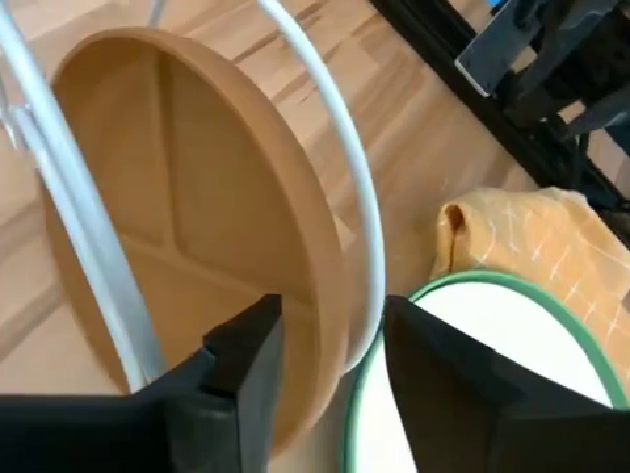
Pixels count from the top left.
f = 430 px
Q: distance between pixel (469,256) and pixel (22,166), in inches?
Around 13.4 inches, point to point.
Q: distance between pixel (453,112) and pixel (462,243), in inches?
Around 6.6 inches, point to point.
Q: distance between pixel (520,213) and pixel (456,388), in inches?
Around 15.2 inches, point to point.
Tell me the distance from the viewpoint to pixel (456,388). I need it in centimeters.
I'd estimate 6.9 centimeters.
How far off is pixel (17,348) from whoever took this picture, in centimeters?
That's 22.0 centimeters.
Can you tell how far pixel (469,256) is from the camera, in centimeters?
37.1 centimeters.
